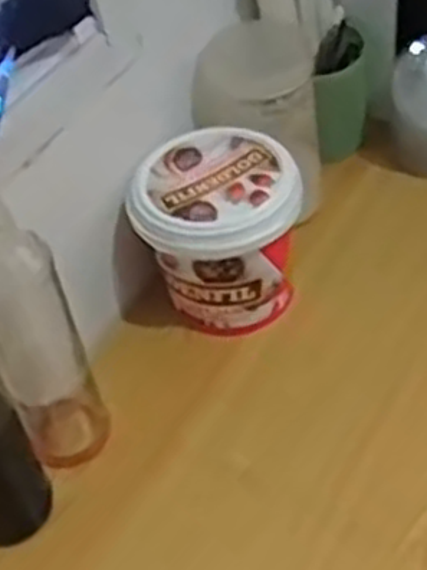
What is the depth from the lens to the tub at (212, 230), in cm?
77.1
